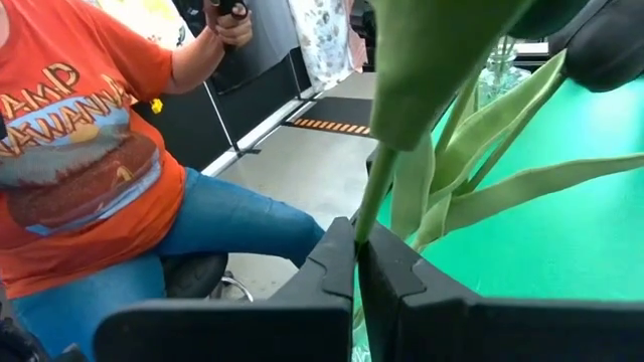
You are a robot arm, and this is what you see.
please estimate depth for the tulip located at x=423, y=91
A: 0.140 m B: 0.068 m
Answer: B
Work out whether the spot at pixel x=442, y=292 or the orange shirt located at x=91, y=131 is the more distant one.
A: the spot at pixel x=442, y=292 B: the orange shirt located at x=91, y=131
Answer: B
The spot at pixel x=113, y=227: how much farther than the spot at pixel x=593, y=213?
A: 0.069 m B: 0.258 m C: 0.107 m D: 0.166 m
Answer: B
